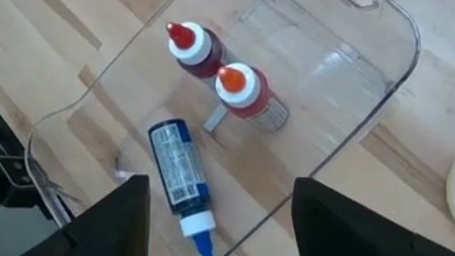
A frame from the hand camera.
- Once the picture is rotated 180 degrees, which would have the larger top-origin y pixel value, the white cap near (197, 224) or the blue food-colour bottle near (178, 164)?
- The blue food-colour bottle.
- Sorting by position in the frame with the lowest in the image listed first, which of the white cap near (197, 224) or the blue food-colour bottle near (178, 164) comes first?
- The white cap.
